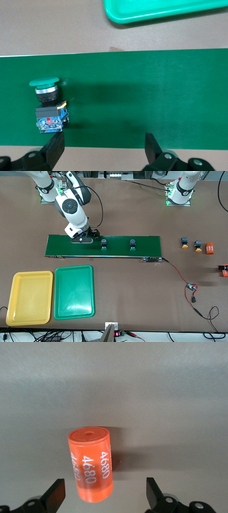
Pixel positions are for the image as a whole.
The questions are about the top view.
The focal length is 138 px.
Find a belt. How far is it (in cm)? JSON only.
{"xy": [160, 99], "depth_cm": 19.8}
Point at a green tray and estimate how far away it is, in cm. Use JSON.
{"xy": [142, 16], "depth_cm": 22.7}
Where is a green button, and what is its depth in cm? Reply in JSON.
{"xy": [48, 106], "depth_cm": 17.8}
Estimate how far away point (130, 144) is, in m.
0.21
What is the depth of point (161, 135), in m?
0.21
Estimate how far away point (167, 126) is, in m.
0.20
